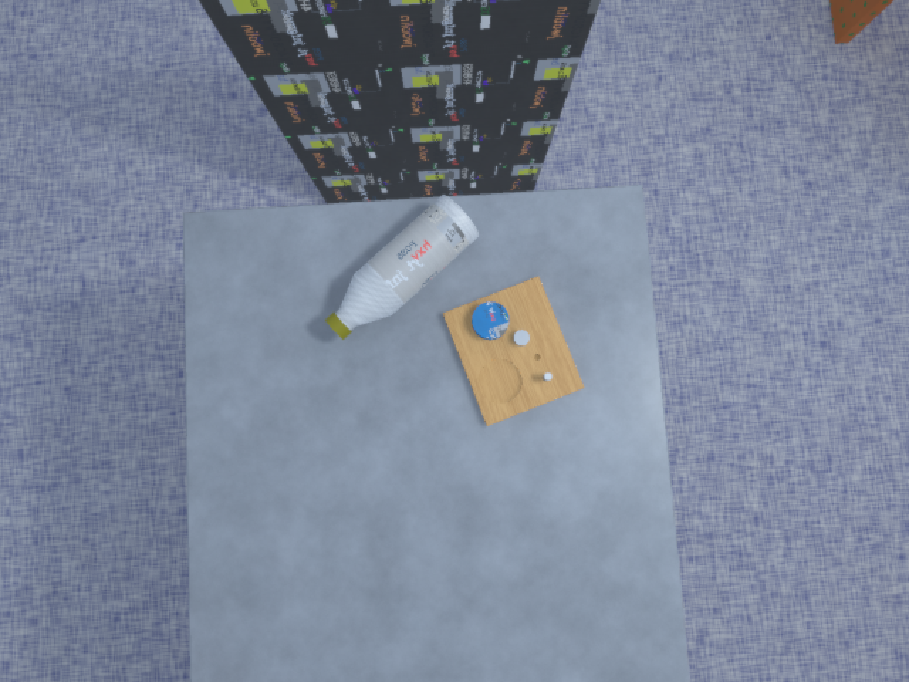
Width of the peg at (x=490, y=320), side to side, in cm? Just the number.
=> 4.1
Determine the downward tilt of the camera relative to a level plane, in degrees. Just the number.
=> 84
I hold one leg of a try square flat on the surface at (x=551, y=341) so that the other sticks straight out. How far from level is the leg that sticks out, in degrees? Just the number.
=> 90
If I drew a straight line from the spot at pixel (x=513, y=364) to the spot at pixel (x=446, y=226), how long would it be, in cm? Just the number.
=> 17.0
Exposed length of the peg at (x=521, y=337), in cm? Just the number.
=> 1.0
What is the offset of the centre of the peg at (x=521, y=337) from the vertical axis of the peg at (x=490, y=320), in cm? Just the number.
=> 4.0
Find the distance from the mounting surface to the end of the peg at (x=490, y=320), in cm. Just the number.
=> 1.4
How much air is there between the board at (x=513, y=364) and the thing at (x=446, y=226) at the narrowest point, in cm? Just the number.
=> 3.7
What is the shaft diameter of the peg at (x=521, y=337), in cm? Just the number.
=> 1.8
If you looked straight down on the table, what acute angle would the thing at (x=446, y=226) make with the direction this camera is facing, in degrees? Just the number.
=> 49
